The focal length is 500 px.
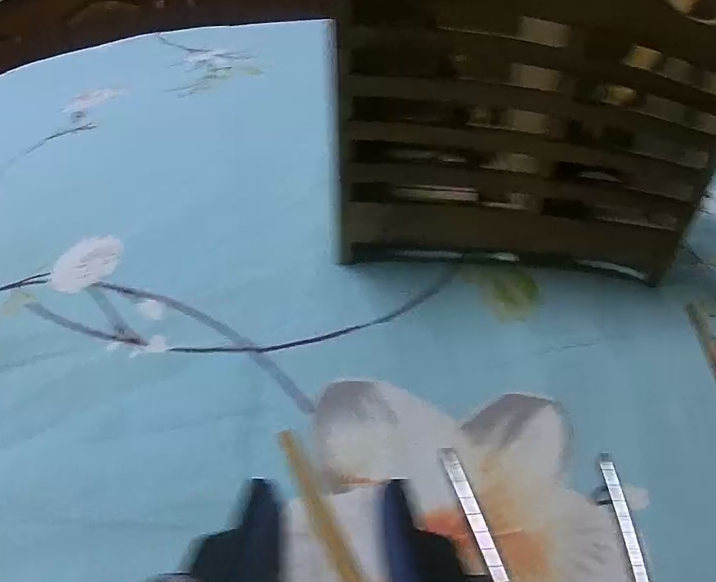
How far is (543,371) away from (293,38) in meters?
0.346

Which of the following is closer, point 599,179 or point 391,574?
point 391,574

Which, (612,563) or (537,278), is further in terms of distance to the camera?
(537,278)

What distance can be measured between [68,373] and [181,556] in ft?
0.242

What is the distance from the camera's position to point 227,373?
146 mm

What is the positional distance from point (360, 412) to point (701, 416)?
0.400ft

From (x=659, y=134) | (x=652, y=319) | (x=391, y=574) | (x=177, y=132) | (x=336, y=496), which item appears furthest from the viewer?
(x=177, y=132)

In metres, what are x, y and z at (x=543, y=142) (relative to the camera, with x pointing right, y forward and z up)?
(0.060, 0.151, 0.049)

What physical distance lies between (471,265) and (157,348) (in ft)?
0.380

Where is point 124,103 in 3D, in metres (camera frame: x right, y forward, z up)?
(-0.148, 0.290, 0.128)

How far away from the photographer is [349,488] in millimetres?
123

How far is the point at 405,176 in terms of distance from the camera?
0.531 feet

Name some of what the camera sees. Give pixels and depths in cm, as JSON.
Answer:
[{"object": "wooden chopstick", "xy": [348, 568], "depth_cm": 10.7}]

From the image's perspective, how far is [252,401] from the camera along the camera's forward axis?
0.140 meters

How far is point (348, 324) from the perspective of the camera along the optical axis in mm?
163

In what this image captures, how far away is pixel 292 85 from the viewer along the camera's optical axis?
30.5 centimetres

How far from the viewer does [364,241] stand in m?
0.181

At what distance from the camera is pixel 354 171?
0.525 feet
